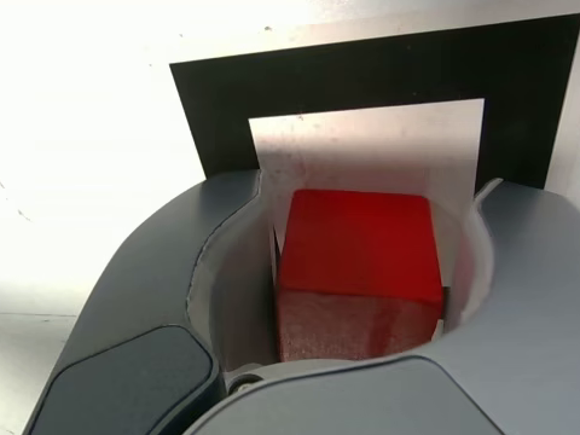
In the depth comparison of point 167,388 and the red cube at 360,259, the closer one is point 167,388.
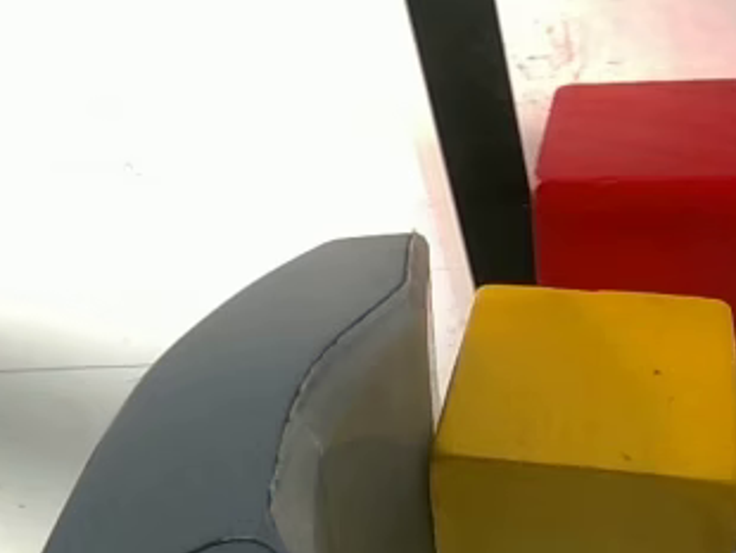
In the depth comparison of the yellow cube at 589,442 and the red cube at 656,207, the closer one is the yellow cube.
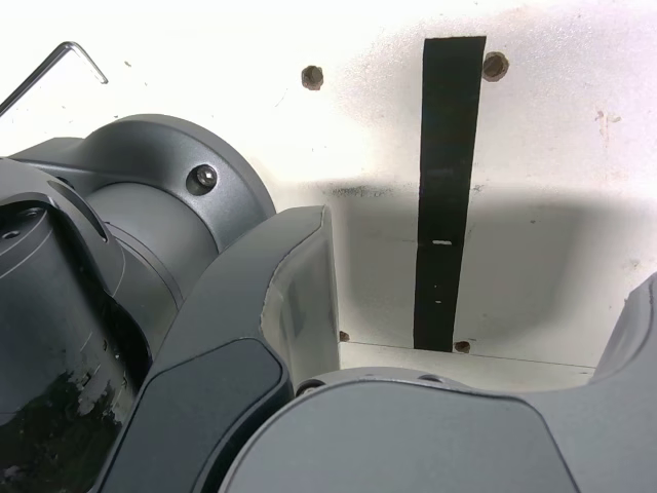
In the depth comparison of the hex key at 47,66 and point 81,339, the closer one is point 81,339.
